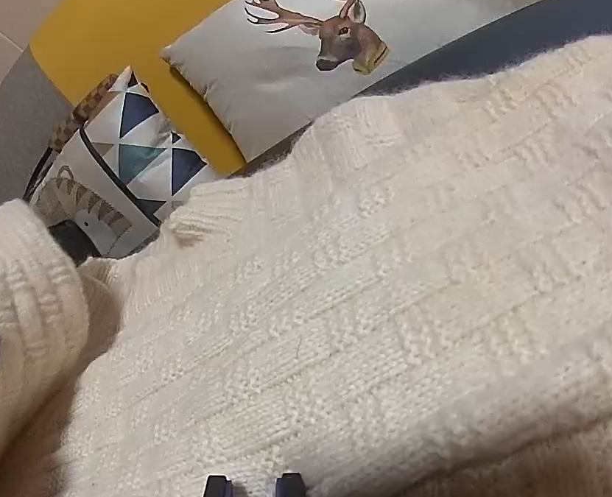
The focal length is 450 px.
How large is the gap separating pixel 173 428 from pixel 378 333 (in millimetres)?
82

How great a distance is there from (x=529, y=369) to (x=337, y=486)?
54 millimetres

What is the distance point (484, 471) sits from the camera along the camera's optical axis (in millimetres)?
86

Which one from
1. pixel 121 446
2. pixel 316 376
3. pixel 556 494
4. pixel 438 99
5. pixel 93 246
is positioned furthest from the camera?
pixel 93 246

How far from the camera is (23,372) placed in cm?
18.2

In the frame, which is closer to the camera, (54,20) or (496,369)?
(496,369)

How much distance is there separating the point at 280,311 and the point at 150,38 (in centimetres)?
75.7

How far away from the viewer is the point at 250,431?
12.4cm

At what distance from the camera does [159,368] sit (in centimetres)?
18.1

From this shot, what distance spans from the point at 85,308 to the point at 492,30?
0.962 feet

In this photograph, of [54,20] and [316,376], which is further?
[54,20]

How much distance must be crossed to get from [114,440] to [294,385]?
92mm

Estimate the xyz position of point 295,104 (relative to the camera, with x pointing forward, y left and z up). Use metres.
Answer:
(0.651, 0.011, 0.215)

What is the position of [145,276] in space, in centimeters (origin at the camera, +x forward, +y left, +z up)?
(25.9, 9.5, -1.4)

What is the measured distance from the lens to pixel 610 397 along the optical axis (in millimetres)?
75

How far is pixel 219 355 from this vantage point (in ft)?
0.525

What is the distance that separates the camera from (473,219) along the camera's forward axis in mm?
131

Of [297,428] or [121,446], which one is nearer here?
[297,428]

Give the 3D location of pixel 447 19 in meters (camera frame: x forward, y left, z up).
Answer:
(0.583, -0.207, 0.346)

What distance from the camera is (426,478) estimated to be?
0.302 feet

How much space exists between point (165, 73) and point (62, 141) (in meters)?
0.232

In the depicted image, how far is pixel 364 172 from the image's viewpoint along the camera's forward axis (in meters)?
0.184

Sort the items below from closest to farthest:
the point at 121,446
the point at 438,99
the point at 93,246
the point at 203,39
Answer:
the point at 121,446
the point at 438,99
the point at 203,39
the point at 93,246
